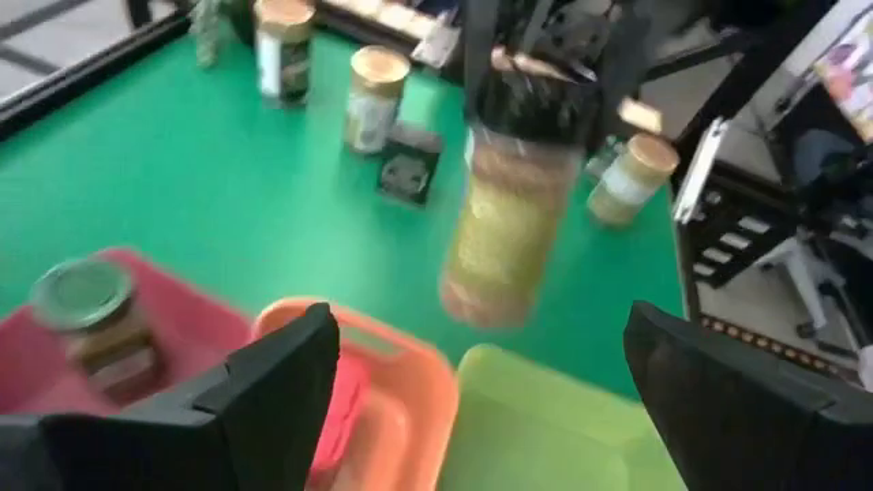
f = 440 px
Report fingertip-to-lid located at (83, 288) range. Tell me briefly. Around 246 mm to the lid located at (83, 288).
